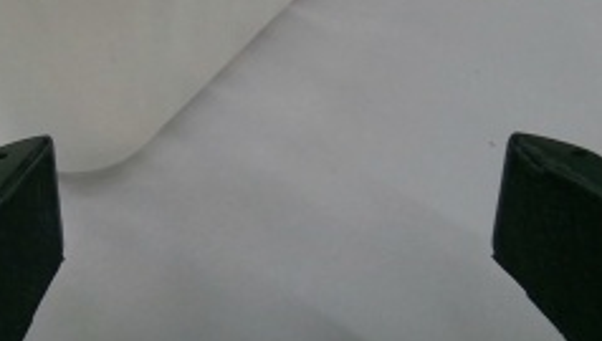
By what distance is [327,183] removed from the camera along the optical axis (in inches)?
6.01

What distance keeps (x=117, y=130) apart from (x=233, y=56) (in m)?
0.054

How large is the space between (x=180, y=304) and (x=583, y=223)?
8.2 centimetres

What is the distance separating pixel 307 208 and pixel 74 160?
0.198 feet

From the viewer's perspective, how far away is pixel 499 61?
0.198m

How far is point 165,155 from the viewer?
0.147 m

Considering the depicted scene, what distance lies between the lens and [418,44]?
0.196 meters

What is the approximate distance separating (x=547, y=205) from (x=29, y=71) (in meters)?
0.094

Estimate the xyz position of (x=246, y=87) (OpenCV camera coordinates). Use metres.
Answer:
(-0.017, -0.026, 0.168)

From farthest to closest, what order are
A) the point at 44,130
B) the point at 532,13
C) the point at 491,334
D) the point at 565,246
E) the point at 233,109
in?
the point at 532,13, the point at 233,109, the point at 491,334, the point at 44,130, the point at 565,246

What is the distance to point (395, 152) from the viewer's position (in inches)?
6.45

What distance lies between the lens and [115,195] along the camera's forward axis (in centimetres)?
13.7

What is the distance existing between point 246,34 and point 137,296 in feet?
0.282

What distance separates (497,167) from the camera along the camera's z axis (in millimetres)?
168

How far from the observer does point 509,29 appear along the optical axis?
210 mm

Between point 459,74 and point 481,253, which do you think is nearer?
point 481,253

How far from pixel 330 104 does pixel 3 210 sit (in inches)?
4.51

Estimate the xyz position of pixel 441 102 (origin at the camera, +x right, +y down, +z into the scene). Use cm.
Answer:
(4.4, -2.2, 18.0)

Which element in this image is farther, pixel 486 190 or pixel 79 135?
pixel 486 190

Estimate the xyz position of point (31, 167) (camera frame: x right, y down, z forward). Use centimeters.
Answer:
(-4.0, 0.0, 7.8)

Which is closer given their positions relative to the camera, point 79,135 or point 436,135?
point 79,135

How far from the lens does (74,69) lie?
0.341 ft

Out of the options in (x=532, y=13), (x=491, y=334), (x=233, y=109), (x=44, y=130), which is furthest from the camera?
(x=532, y=13)
